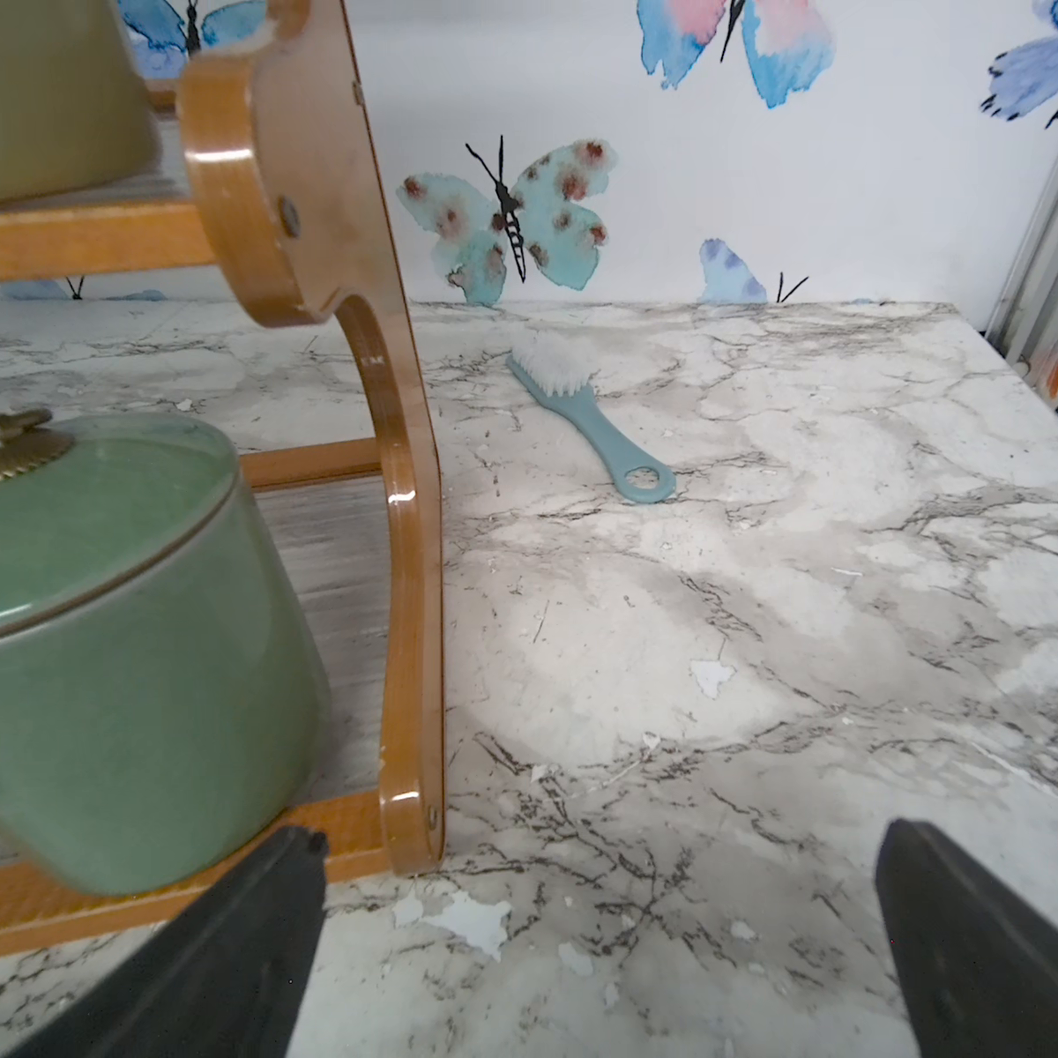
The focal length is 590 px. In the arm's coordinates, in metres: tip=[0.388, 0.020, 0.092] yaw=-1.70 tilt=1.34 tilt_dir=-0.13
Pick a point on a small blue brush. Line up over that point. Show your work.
Small blue brush: at (589, 413)
Where the gripper would land: (589, 1017)
Offset right in the picture ~ -0.002 m
Offset up in the picture ~ 0.262 m
Picture right, in the arm's axes = (cos(yaw), sin(yaw)) = (cos(-1.70), sin(-1.70)) = (-0.129, -0.992)
Picture up, in the arm's axes = (-sin(yaw), cos(yaw)) = (0.992, -0.129)
Move = offset right * picture right + offset up * picture up = -0.002 * (-0.129, -0.992) + 0.262 * (0.992, -0.129) = (0.260, -0.032) m
New position = tip + move = (0.388, 0.020) + (0.260, -0.032) = (0.648, -0.012) m
Length of the move = sqrt(0.260**2 + (-0.032)**2) = 0.262 m
Lined up already (within 0.02 m)? 0.262 >= 0.02, so no
